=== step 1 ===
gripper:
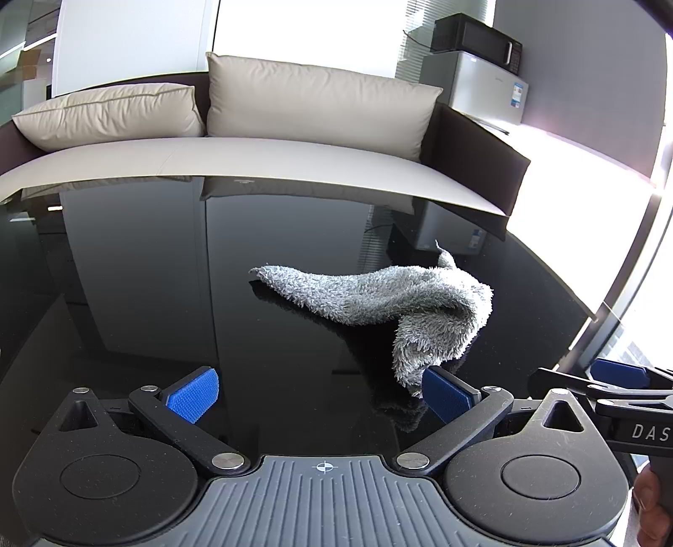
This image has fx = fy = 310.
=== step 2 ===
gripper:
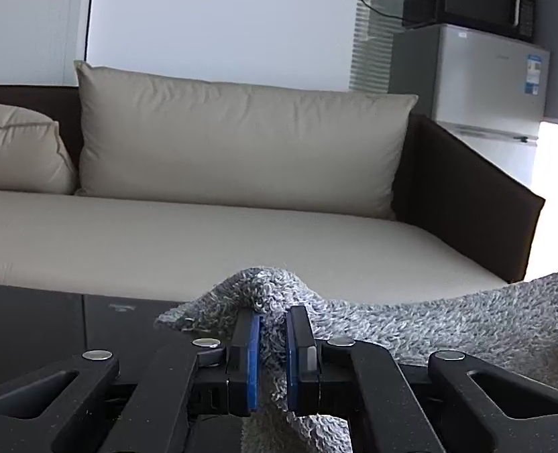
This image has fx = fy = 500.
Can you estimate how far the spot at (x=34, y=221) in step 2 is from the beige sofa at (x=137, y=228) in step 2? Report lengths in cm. 23.8
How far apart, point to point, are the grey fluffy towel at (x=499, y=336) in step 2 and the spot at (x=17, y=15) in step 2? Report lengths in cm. 173.6
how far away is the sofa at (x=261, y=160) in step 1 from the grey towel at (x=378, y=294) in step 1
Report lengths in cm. 67.4
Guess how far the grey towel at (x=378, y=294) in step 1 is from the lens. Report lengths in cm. 24.6
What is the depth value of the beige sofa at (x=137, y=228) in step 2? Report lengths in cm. 105.5
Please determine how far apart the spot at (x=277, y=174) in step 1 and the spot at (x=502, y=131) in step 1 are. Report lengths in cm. 134.1
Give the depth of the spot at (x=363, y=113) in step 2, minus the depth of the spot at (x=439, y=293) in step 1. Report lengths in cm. 116.9
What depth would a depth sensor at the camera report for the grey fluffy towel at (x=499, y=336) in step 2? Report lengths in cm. 16.0
